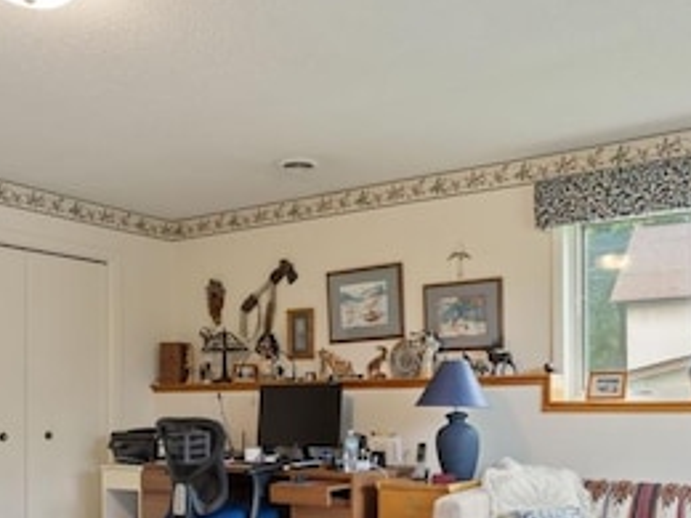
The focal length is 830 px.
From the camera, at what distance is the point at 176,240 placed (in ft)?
20.2

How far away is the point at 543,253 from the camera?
4.45 metres

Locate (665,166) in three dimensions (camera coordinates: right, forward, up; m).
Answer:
(1.57, 4.07, 0.44)

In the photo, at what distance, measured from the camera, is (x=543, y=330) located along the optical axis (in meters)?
4.40

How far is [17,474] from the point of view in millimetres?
4994

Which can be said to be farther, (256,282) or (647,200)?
(256,282)

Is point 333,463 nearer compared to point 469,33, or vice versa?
point 469,33

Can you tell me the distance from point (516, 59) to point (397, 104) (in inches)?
26.0

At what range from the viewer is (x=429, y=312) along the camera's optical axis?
4.80m

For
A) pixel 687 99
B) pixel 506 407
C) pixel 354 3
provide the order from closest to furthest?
1. pixel 354 3
2. pixel 687 99
3. pixel 506 407

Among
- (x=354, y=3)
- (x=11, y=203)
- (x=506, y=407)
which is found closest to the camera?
(x=354, y=3)

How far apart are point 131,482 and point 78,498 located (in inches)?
19.9

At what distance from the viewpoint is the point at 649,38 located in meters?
3.10

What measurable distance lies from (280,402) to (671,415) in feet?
7.43

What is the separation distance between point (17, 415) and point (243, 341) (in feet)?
4.86

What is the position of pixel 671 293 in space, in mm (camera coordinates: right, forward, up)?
(1658, 4155, -185)

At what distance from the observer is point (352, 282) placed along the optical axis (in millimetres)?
5123

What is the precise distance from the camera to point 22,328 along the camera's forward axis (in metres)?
5.16

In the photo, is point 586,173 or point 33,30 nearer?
point 33,30

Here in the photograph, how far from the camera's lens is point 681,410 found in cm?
383

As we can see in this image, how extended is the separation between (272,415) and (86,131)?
1.92 metres

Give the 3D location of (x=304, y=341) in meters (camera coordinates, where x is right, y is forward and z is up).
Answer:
(-0.26, 5.31, -0.55)

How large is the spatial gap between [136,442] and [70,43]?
284cm
